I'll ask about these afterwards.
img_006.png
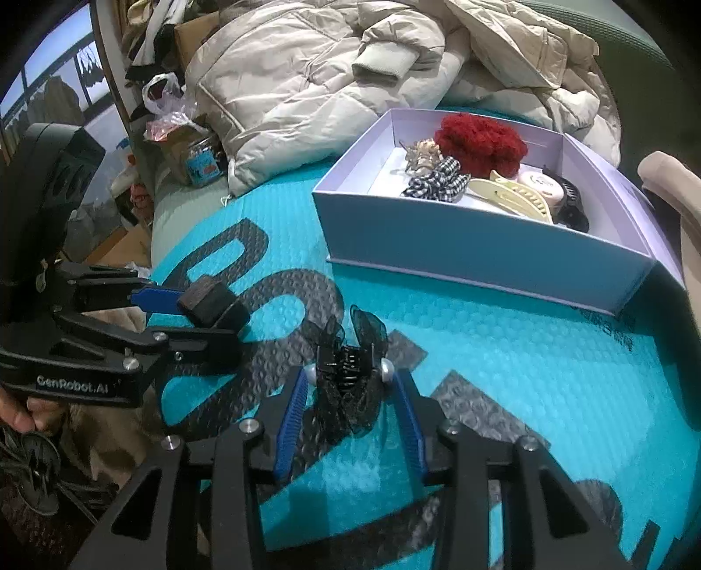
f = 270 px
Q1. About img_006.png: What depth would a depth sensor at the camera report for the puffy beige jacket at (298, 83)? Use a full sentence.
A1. The distance from the camera to the puffy beige jacket at (298, 83) is 287 millimeters.

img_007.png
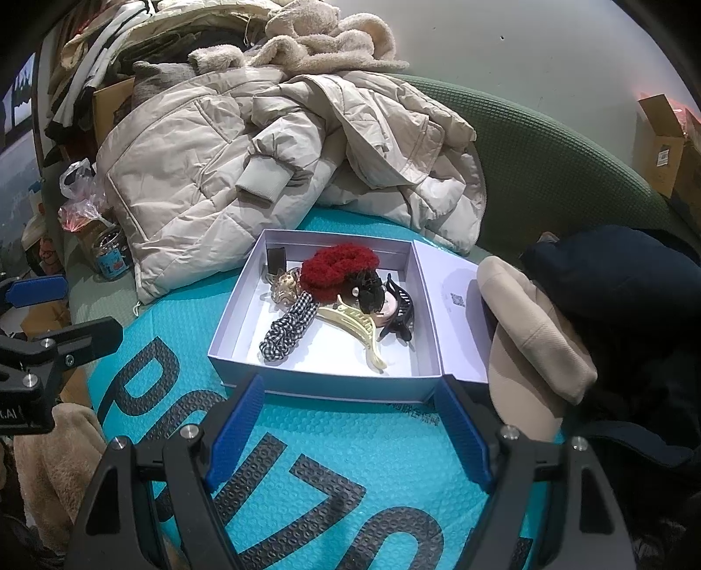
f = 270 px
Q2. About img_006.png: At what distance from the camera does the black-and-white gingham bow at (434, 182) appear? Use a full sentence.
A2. The estimated depth of the black-and-white gingham bow at (434, 182) from the camera is 180 millimeters.

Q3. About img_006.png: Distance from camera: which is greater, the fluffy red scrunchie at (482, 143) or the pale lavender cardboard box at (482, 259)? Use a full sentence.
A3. Comparing the pale lavender cardboard box at (482, 259) and the fluffy red scrunchie at (482, 143), the more distant object is the fluffy red scrunchie.

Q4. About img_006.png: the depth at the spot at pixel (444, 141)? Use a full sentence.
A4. The spot at pixel (444, 141) sits 210 millimeters from the camera.

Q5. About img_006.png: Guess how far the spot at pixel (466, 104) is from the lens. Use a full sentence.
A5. From the look of it, the spot at pixel (466, 104) is 295 millimeters from the camera.

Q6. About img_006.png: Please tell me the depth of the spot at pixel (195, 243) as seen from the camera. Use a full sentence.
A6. The spot at pixel (195, 243) sits 250 millimeters from the camera.

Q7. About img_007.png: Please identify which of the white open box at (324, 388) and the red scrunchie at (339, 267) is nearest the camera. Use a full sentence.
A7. Of the two, the white open box at (324, 388) and the red scrunchie at (339, 267), the one nearest the camera is the white open box.

